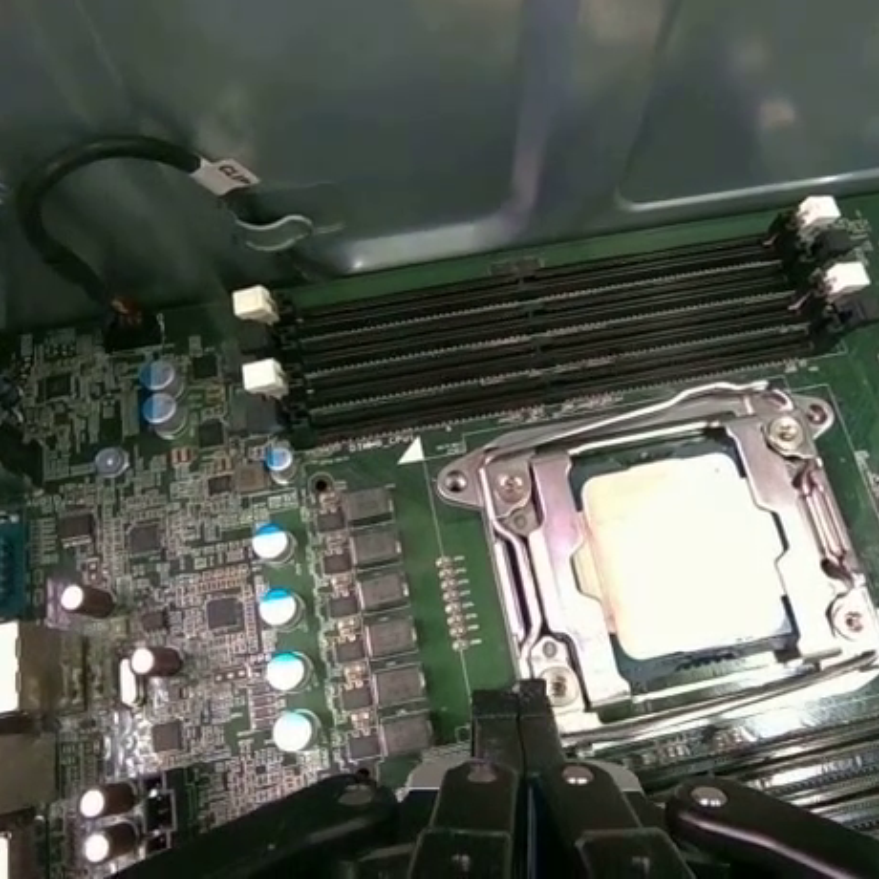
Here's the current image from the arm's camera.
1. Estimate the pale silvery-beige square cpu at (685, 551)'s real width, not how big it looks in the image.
0.047 metres
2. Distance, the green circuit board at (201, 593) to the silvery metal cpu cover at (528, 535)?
0.077 metres
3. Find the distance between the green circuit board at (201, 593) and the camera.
0.175 metres
